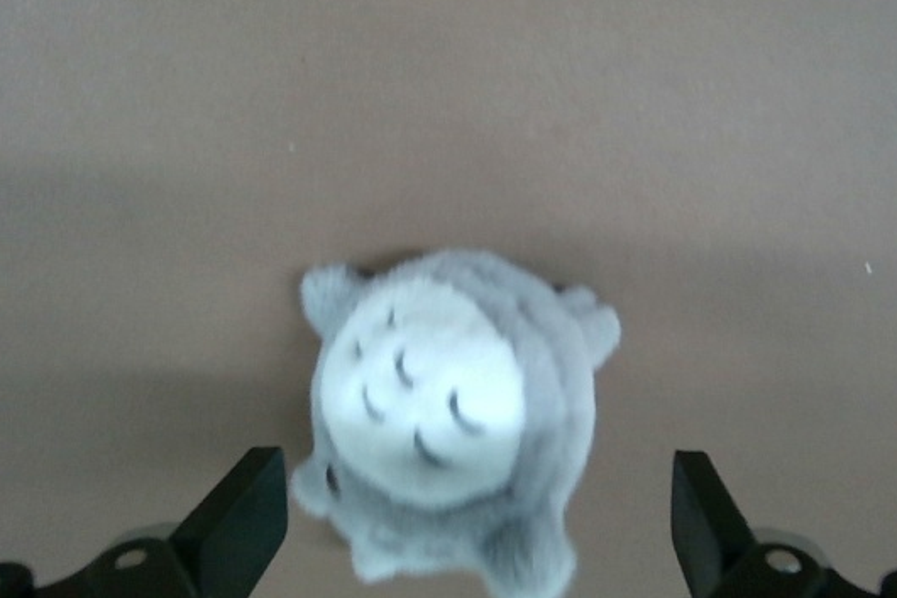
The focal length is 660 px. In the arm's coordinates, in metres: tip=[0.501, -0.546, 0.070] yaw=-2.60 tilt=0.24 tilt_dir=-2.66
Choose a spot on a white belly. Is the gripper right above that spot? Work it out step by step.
White belly: at (449, 410)
Going straight down, the gripper lands at: (476, 481)
Offset right in the picture ~ -0.006 m
Offset up in the picture ~ 0.020 m
Picture right, in the arm's axes = (cos(yaw), sin(yaw)) = (cos(-2.60), sin(-2.60)) = (-0.857, -0.516)
Picture up, in the arm's axes = (-sin(yaw), cos(yaw)) = (0.516, -0.857)
Move = offset right * picture right + offset up * picture up = -0.006 * (-0.857, -0.516) + 0.020 * (0.516, -0.857) = (0.015, -0.014) m
Goal = tip + move = (0.501, -0.546) + (0.015, -0.014) = (0.516, -0.560) m
Distance to move = sqrt(0.015**2 + (-0.014)**2) = 0.021 m
Lined up (within 0.02 m)? 0.021 >= 0.02, so no
